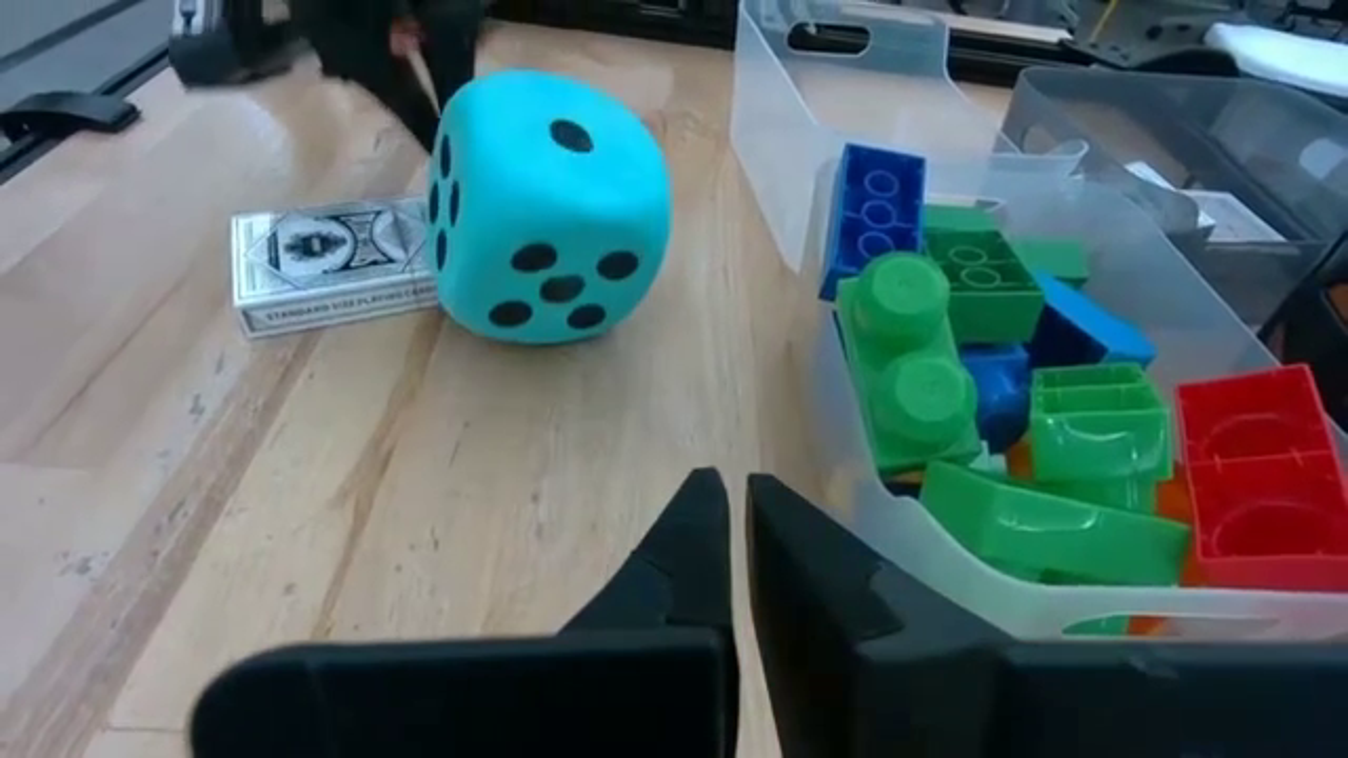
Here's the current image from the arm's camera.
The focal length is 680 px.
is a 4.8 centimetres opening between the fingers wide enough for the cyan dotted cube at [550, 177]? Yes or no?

no

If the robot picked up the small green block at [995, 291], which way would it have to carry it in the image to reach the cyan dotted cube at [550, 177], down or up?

up

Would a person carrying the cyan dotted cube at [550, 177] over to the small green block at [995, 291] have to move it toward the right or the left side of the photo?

right

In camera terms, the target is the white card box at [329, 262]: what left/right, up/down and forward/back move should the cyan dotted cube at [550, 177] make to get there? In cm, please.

10.8 centimetres to the left, 1.6 centimetres down, 6.7 centimetres forward

